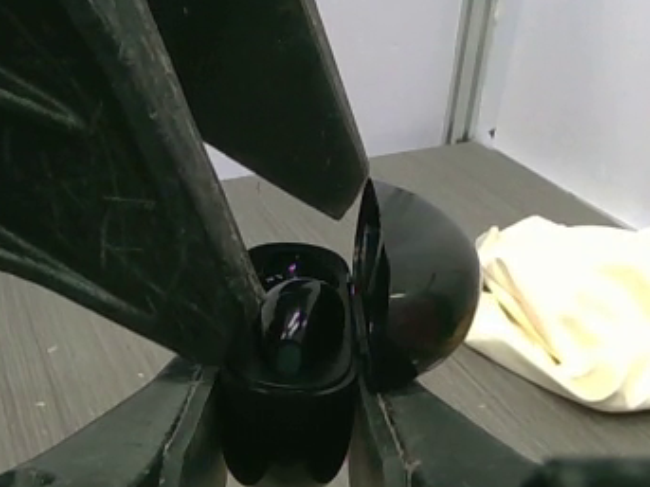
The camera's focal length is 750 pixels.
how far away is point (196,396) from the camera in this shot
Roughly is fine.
Roughly 10 centimeters from the viewpoint.
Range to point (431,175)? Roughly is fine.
It's roughly 80 centimeters from the lens.
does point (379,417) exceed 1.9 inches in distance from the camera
Yep.
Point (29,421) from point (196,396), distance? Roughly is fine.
I get 39 centimeters.
